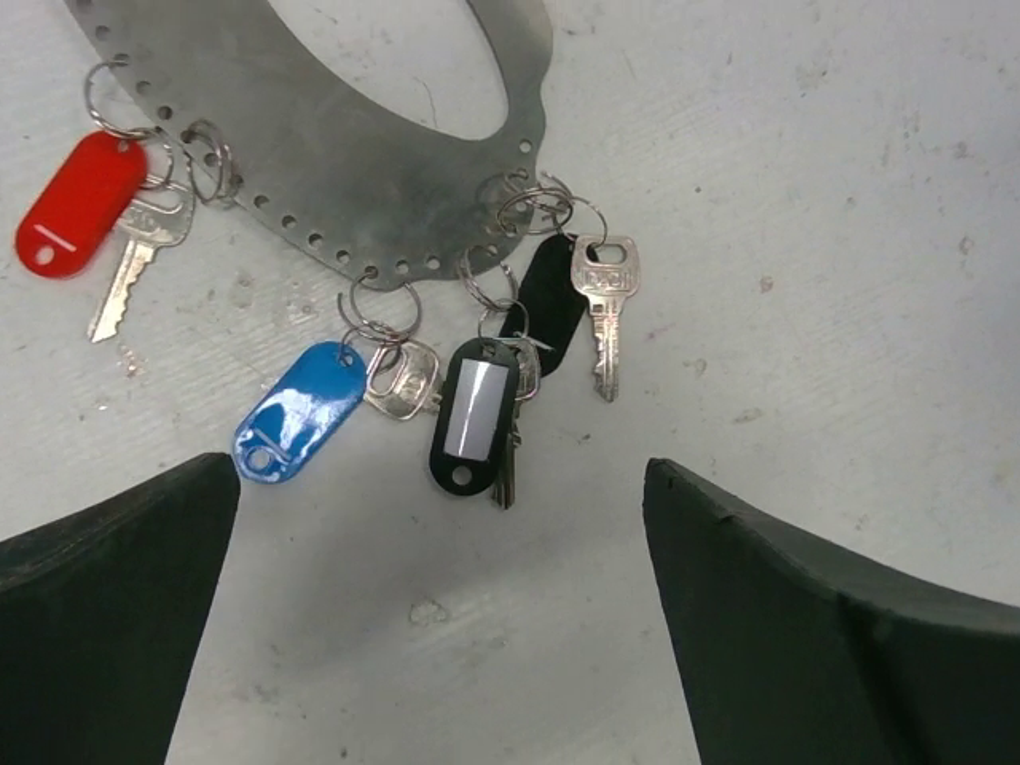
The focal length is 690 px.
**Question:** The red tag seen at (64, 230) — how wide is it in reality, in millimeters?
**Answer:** My estimate is 21 mm.

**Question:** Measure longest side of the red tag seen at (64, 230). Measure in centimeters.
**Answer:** My estimate is 4.6 cm.

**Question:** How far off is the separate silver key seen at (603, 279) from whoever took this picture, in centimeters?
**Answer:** Close to 22.2 cm.

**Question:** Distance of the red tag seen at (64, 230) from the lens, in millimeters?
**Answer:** Depth: 199 mm.

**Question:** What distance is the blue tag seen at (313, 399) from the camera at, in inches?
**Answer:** It's roughly 8.1 in from the lens.

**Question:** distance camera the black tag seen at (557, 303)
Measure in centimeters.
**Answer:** The black tag seen at (557, 303) sits about 21.9 cm away.

